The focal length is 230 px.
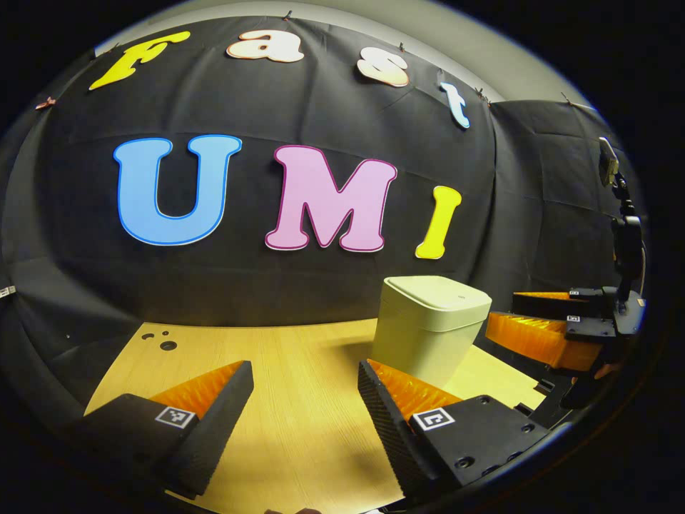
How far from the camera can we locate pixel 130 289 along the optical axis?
42.6 centimetres

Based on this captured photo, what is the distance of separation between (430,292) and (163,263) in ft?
2.069

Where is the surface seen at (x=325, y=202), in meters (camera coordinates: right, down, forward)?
(-0.043, -0.162, 0.582)

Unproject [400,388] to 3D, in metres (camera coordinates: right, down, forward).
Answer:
(0.036, 0.082, 0.105)

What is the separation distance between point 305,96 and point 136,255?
655 mm

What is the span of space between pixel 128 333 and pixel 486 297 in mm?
998

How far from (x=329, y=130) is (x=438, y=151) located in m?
0.432

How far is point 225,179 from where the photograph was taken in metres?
0.449

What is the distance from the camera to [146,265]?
42.6cm

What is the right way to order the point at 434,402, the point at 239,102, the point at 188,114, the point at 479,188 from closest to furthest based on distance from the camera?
1. the point at 434,402
2. the point at 188,114
3. the point at 239,102
4. the point at 479,188

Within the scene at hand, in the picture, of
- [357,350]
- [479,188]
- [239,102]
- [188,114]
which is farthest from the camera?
[479,188]

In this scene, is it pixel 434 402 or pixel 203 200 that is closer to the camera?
pixel 434 402

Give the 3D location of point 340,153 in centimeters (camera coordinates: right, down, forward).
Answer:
(0.5, -31.3, 55.8)

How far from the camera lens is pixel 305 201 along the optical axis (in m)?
0.558

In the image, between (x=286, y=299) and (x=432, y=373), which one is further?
(x=286, y=299)

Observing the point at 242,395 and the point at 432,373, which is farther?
the point at 432,373

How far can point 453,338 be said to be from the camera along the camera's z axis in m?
0.382

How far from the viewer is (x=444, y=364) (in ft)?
1.332

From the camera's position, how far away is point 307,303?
686 millimetres

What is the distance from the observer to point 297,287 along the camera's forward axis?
0.649 meters

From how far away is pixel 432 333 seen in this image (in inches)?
14.26

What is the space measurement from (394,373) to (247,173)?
1.742ft

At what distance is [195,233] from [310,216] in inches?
11.57
